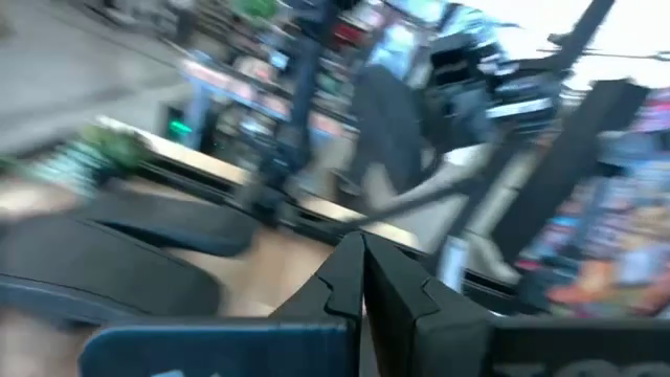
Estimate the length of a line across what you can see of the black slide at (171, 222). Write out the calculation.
Physical span: about 21.1 cm
Endpoints: (80, 208), (252, 236)
Span in the image = sqrt((252 - 80)^2 + (236 - 208)^2) = 174 px
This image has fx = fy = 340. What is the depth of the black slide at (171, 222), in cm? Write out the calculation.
Distance from the camera = focal length * physical span / span in the image = 340 * 21.1 / 174 = 41.2 cm
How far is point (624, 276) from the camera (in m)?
1.959
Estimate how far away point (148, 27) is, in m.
4.579
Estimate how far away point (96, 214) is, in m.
0.403
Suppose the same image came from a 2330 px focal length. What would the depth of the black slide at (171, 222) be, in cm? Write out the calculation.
Distance from the camera = focal length * physical span / span in the image = 2330 * 21.1 / 174 = 282.5 cm
